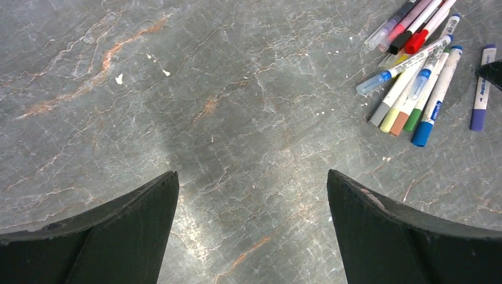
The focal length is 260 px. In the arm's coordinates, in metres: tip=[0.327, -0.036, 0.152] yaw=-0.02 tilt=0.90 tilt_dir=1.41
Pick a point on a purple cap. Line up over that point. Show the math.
Purple cap: at (478, 112)
Spot straight below the gripper: (230, 159)
Gap right in the picture ≈ 0.347 m
Gap up in the picture ≈ 0.060 m
Picture right, in the arm's axes = (cos(yaw), sin(yaw)) = (cos(-0.02), sin(-0.02)) = (1.000, -0.020)
Picture up, in the arm's axes = (-sin(yaw), cos(yaw)) = (0.020, 1.000)
Move = gap right · picture right + gap up · picture up = 0.347 · (1.000, -0.020) + 0.060 · (0.020, 1.000) = (0.348, 0.053) m
Goal = tip + move = (0.327, -0.036) + (0.348, 0.053) = (0.675, 0.017) m
Distance to move = √(0.348² + 0.053²) = 0.352 m
Lined up before the move (within 0.02 m)? 0.352 ≥ 0.02, so no
